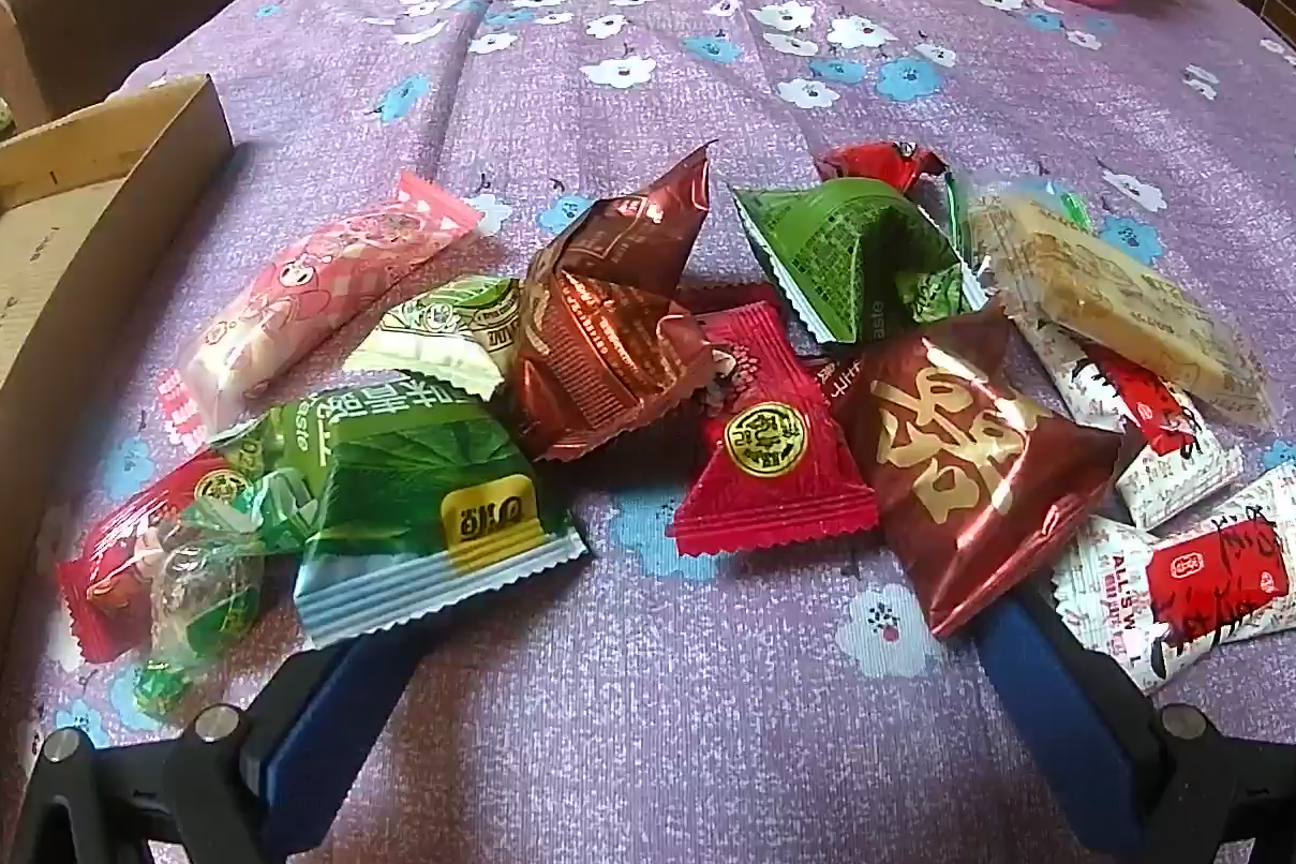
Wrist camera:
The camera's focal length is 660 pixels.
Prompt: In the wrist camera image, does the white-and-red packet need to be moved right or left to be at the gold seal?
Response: left

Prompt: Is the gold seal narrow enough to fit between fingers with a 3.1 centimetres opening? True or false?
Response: true

